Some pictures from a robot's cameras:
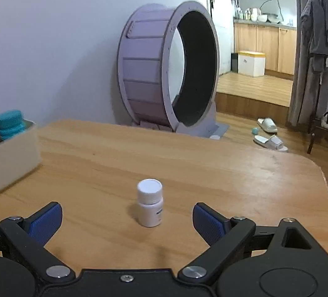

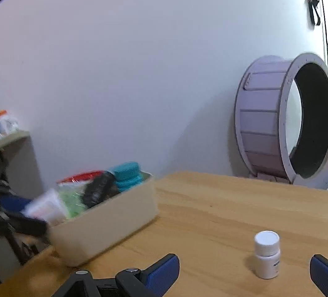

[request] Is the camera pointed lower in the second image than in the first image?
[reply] No.
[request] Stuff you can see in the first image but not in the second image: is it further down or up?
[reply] Down.
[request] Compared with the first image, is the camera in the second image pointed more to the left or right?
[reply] Left.
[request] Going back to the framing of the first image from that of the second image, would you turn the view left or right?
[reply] Right.
